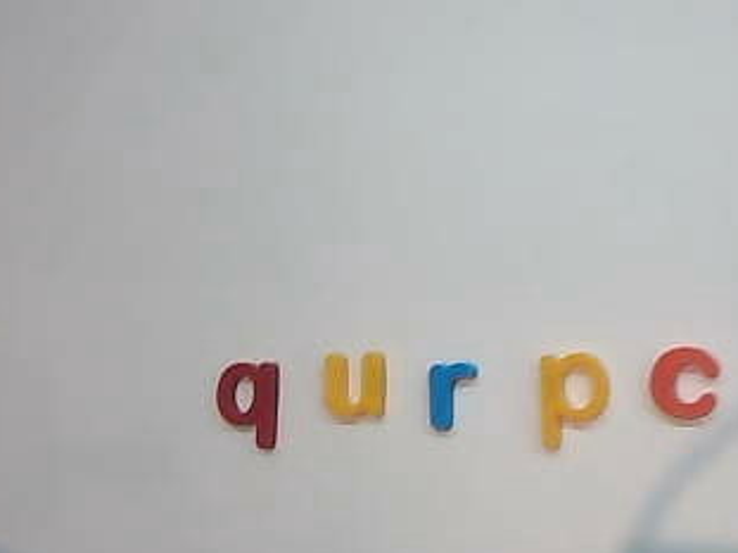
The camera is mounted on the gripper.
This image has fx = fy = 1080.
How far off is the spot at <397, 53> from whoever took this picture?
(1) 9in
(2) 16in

(2)

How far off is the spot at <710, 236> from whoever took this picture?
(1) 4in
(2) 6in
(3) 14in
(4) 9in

(3)

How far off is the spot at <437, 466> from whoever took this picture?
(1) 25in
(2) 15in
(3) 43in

(2)

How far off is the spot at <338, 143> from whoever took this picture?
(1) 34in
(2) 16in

(2)

